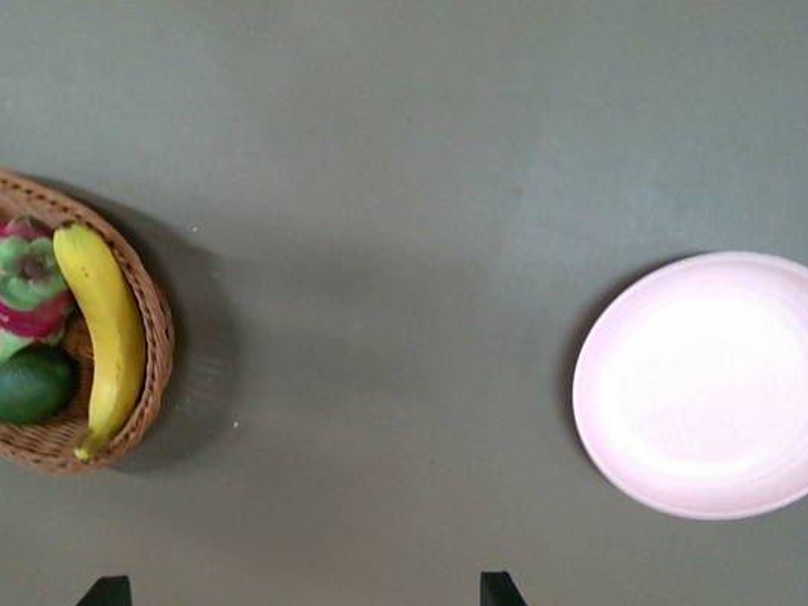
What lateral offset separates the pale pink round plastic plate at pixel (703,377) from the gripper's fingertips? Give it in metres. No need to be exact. right by 0.28
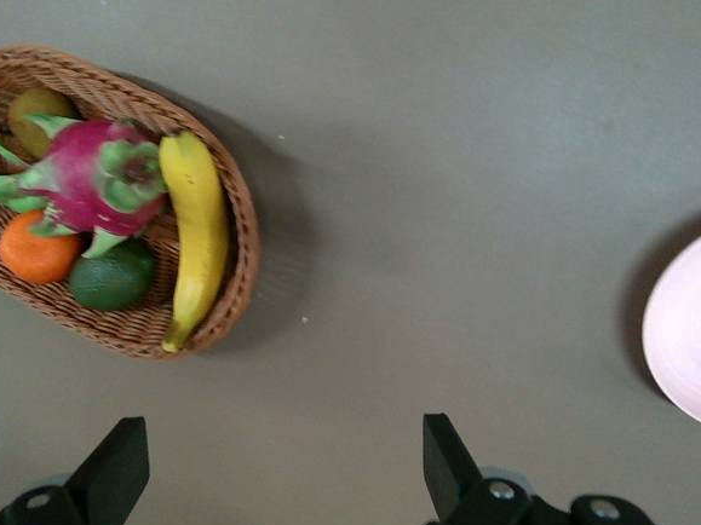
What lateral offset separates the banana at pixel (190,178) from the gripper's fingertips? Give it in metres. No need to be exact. left by 0.08
